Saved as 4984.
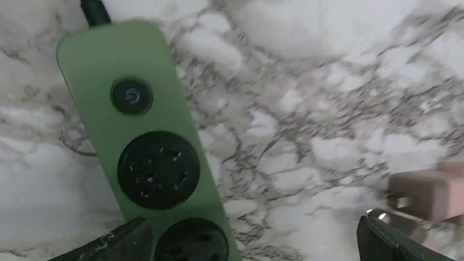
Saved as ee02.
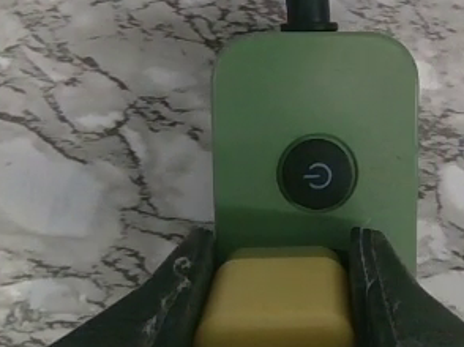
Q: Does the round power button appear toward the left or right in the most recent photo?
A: Right
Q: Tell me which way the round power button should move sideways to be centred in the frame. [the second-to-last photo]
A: Right
